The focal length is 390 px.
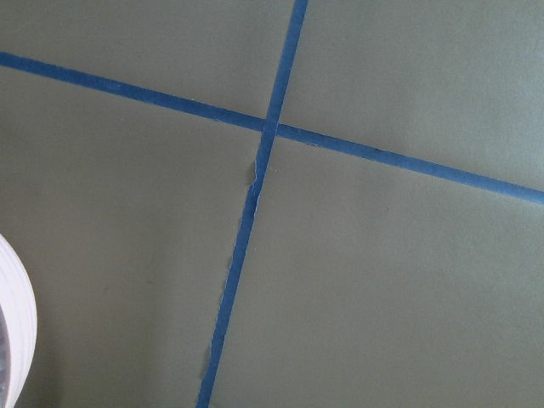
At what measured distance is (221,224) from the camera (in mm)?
307

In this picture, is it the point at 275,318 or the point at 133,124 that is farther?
the point at 275,318

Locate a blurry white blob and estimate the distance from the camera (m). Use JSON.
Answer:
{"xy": [14, 332], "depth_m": 0.212}

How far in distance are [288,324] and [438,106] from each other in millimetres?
212

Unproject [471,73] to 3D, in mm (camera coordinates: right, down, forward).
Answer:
(160, -104, 316)

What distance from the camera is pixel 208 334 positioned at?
1.024 feet

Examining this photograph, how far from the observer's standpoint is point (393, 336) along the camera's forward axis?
326 mm

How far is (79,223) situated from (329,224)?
19.2 cm

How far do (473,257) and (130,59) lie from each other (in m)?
0.315

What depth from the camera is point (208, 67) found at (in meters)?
0.298

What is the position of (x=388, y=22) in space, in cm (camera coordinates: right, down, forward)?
(9.1, -14.1, 30.7)

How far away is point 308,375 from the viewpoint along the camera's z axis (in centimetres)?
32.2

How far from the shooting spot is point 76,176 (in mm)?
295

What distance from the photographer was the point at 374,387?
328 millimetres

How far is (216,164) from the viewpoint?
303 mm

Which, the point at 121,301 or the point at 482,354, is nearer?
the point at 121,301

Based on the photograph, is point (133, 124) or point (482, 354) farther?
point (482, 354)

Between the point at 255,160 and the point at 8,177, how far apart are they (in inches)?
7.23
